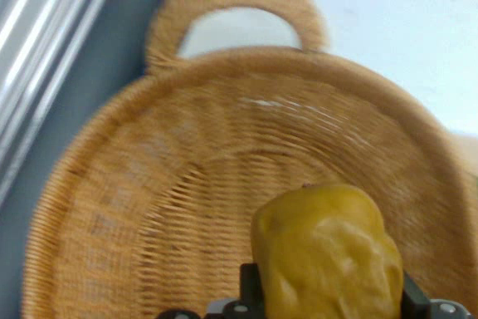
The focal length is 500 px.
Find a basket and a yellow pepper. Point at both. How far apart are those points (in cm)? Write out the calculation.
Basket: at (139, 250), depth ≈ 36.3 cm
Yellow pepper: at (329, 269), depth ≈ 15.0 cm
Offset in the image plane ≈ 10.0 cm
Depth offset = 36.3 - 15.0 = 21.3 cm
Straight-line distance = √(offset in the image plane² + depth offset²) = √(10.0² + 21.3²) = 23.5 cm
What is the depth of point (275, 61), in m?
0.317
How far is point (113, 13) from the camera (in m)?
0.609
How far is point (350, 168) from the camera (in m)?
0.353
